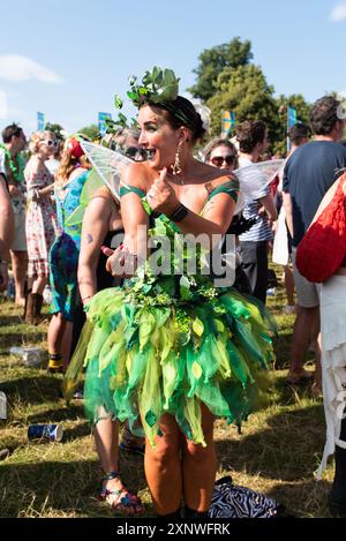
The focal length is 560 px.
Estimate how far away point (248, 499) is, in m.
2.56
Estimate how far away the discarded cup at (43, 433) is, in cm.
353.7
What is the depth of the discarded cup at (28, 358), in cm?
504.3
